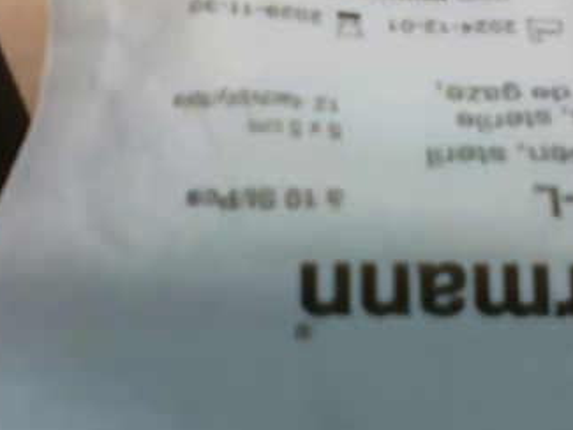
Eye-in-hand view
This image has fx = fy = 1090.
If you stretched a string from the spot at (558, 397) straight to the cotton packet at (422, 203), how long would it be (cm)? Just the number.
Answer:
1.8
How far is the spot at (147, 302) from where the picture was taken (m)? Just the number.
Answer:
0.083
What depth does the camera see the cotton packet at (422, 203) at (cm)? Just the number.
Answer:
8.6
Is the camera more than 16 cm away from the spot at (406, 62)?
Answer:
No.
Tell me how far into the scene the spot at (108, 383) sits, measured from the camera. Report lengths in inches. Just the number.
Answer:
3.2
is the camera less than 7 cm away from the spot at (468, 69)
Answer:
No.
